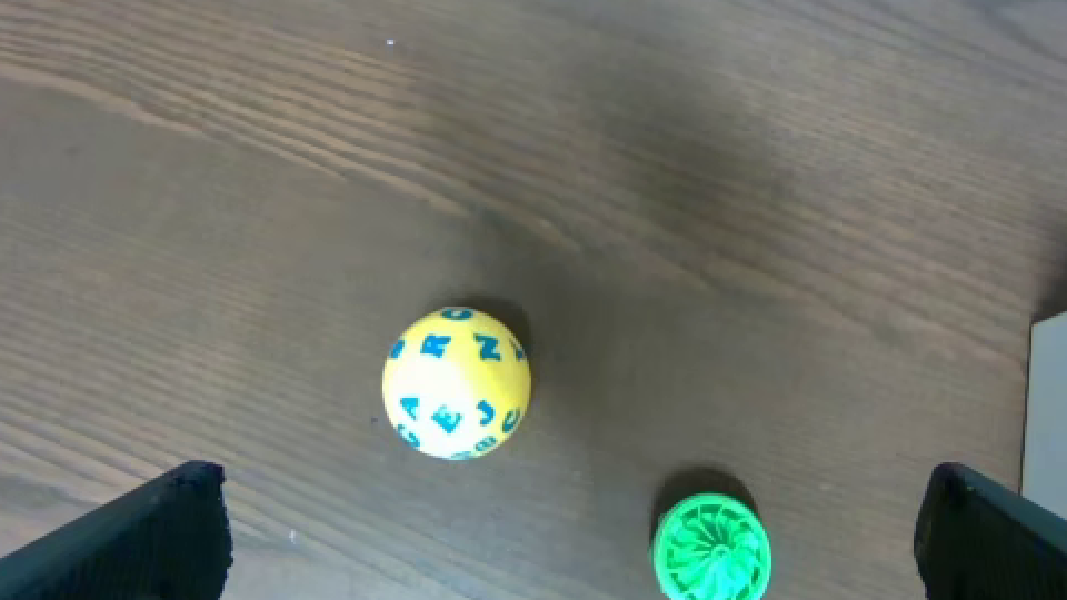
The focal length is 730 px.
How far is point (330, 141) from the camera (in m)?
0.406
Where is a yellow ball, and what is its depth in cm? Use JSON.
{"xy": [456, 387], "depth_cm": 29.7}
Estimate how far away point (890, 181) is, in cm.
41.6
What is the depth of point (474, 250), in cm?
38.7
